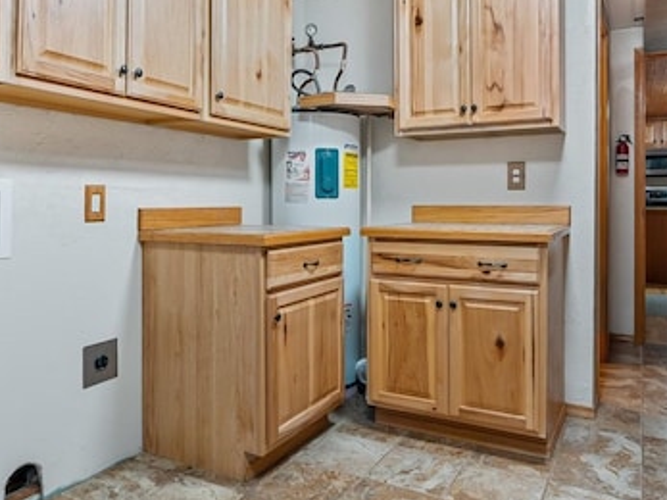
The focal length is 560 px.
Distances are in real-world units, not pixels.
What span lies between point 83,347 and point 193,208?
0.72 meters

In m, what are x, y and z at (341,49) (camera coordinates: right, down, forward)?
(0.05, -1.13, 3.07)

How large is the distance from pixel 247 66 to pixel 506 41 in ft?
3.71

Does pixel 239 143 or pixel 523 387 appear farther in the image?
pixel 239 143

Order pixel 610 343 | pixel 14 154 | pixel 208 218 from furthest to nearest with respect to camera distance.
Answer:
pixel 610 343 → pixel 208 218 → pixel 14 154

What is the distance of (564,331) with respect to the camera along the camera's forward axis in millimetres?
2568

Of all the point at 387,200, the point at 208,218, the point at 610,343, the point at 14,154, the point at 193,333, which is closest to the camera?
the point at 14,154

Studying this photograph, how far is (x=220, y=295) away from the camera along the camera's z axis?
2.01 metres

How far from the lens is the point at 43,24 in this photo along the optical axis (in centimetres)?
150

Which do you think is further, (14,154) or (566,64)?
(566,64)

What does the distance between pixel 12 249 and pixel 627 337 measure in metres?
3.75

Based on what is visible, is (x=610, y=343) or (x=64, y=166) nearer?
(x=64, y=166)

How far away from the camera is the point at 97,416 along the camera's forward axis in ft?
6.75

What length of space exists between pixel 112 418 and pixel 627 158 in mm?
3512

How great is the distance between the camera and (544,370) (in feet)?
6.91

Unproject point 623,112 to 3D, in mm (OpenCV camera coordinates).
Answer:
(2008, -958, 3792)

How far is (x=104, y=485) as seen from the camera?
199cm

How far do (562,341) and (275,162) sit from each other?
5.16ft

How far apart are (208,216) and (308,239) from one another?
22.8 inches

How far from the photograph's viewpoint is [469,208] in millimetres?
2777

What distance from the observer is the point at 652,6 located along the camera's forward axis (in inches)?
119

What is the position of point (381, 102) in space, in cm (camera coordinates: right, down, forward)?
(24, -72, 268)

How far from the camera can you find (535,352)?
211 cm
